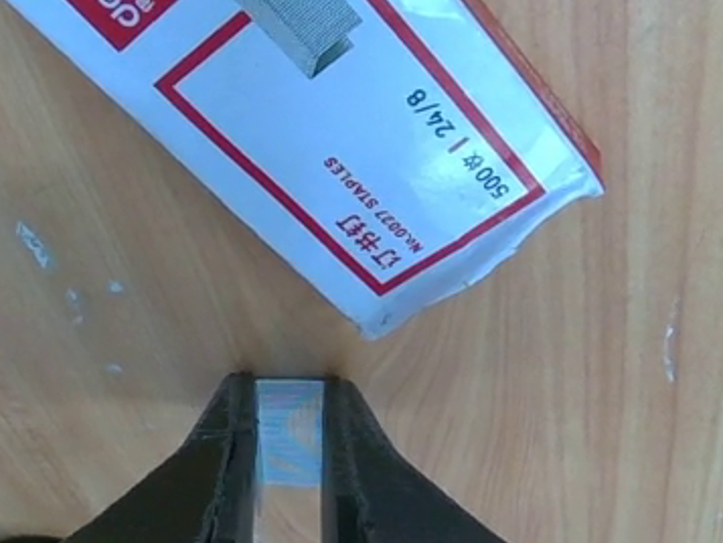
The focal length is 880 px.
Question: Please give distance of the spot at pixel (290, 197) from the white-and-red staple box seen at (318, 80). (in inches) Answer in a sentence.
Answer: Between the spot at pixel (290, 197) and the white-and-red staple box seen at (318, 80), the distance is 0.7 inches.

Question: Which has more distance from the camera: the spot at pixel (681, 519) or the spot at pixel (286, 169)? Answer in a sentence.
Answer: Measured from the camera, the farther of the spot at pixel (286, 169) and the spot at pixel (681, 519) is the spot at pixel (681, 519).

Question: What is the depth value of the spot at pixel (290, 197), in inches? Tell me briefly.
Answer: The depth of the spot at pixel (290, 197) is 4.3 inches.

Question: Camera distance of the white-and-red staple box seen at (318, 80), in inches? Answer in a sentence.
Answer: The z-distance from the camera to the white-and-red staple box seen at (318, 80) is 3.9 inches.

